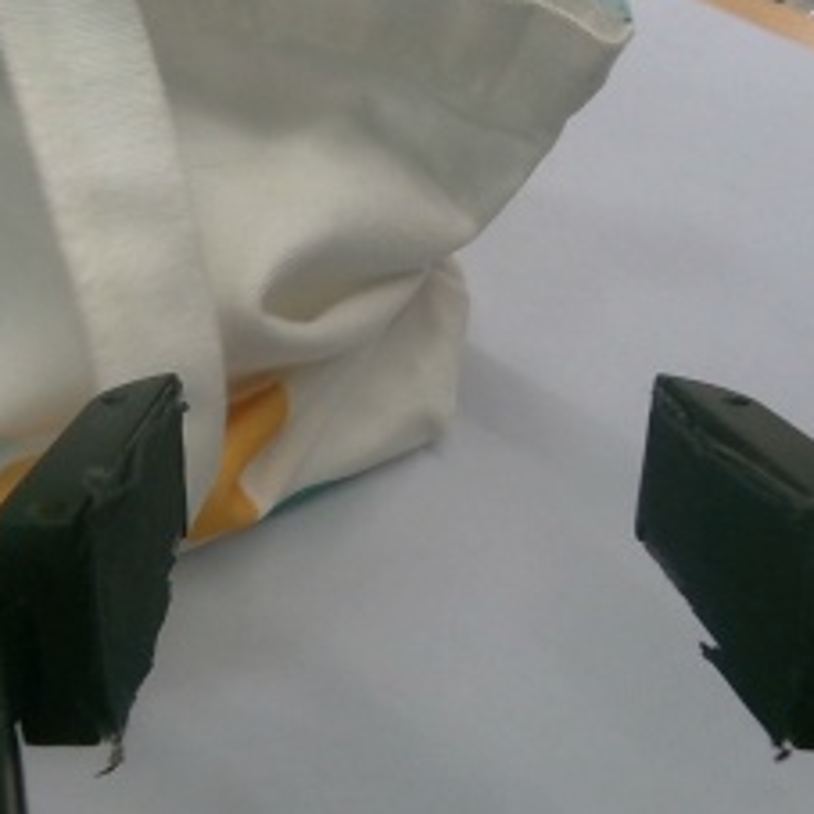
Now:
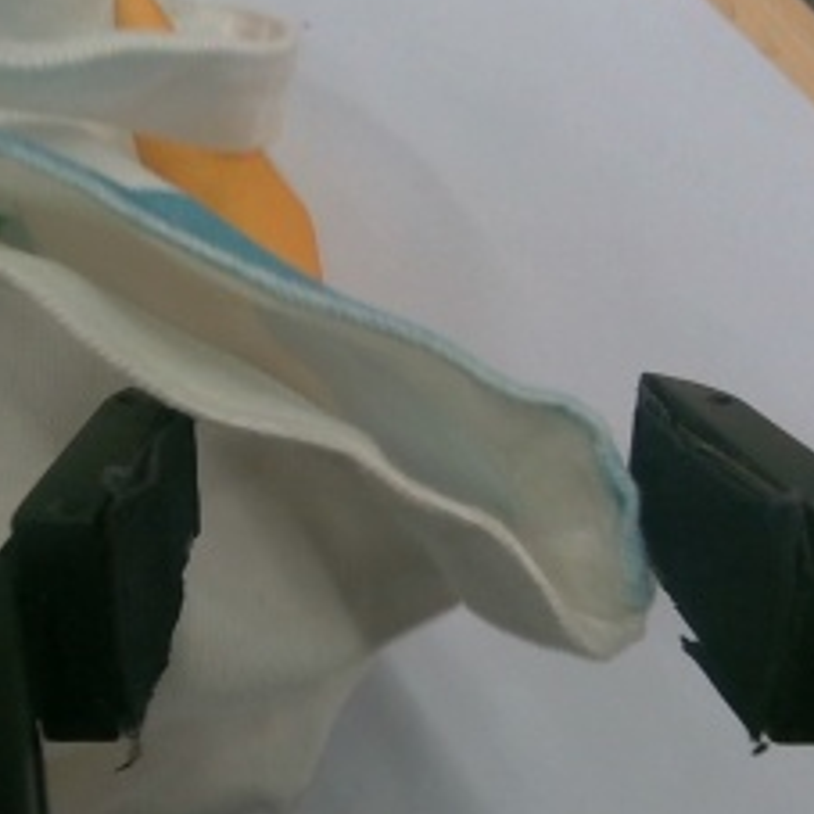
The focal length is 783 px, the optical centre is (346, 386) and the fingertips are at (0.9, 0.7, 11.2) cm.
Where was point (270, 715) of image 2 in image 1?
[417, 363]
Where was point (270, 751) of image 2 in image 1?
[426, 386]
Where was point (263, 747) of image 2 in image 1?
[421, 382]
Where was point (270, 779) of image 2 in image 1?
[431, 401]
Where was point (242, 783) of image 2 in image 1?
[413, 407]
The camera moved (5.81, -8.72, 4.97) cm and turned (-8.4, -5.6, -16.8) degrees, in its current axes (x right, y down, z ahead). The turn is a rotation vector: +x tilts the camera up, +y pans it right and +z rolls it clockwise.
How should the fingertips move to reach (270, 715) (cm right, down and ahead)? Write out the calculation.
Same point in image 1: (417, 363)
Lens distortion: small
Without the rotation = (417, 363) rotated by (8.4, 5.6, 16.8) degrees = (516, 281)
Parallax in y = 281 - 715 = -434 px
Pixels from centre = 281 - 386 = -105 px
Depth = (focal length * move down - pixels from centre * move ahead) / parallax = (783 * (-8.72) - (-105) * 4.97) / (-434) = (-6827.76 - (-521.85)) / (-434) = -6305.91 / (-434) = 14.5 cm
Right of the camera = (x - centre x) * depth / focal length = (270 - 346) * 14.5 / 783 = -1.4 cm
Down from the camera = (y - centre y) * depth / focal length = (715 - 386) * 14.5 / 783 = 6.1 cm
From the fingertips = (right, down, depth) - fingertips = (-1.4, 6.1, 14.5) - (0.9, 0.7, 11.2) = (-2.3, 5.4, 3.3) cm
Between the fingers? no
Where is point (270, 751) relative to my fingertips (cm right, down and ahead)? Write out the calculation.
Same point in image 1: (426, 386)
Lens distortion: small
Without the rotation = (426, 386) rotated by (8.4, 5.6, 16.8) degrees = (518, 306)
Parallax in y = 306 - 751 = -445 px
Pixels from centre = 306 - 386 = -80 px
Depth = (focal length * move down - pixels from centre * move ahead) / parallax = (783 * (-8.72) - (-80) * 4.97) / (-445) = (-6827.76 - (-397.6)) / (-445) = -6430.16 / (-445) = 14.4 cm
Right of the camera = (x - centre x) * depth / focal length = (270 - 346) * 14.4 / 783 = -1.4 cm
Down from the camera = (y - centre y) * depth / focal length = (751 - 386) * 14.4 / 783 = 6.7 cm
From the fingertips = (right, down, depth) - fingertips = (-1.4, 6.7, 14.4) - (0.9, 0.7, 11.2) = (-2.3, 6.0, 3.2) cm
Between the fingers? no
